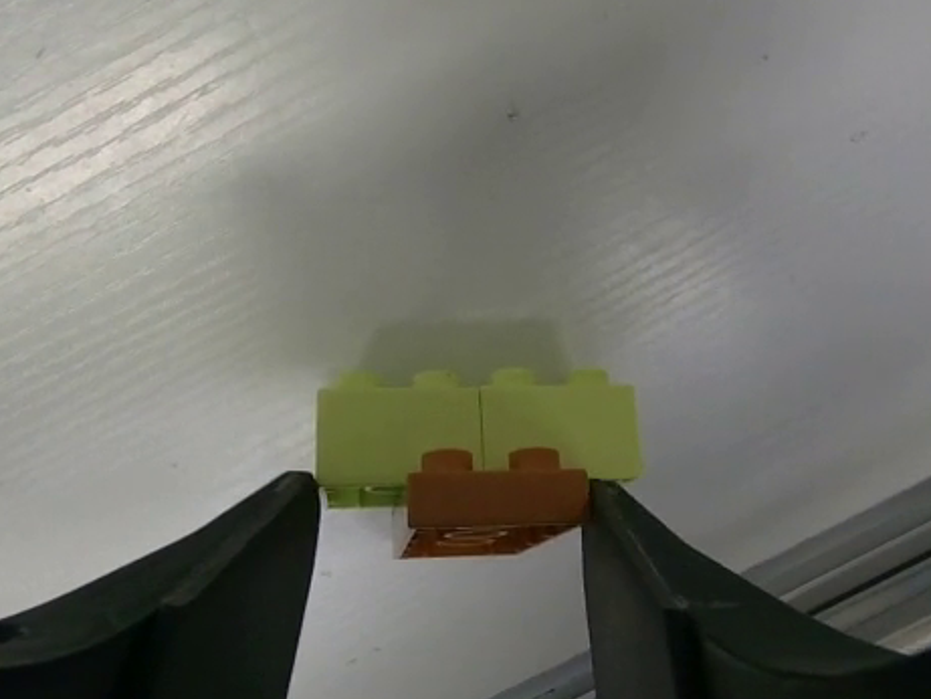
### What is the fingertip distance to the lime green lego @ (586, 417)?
31 mm.

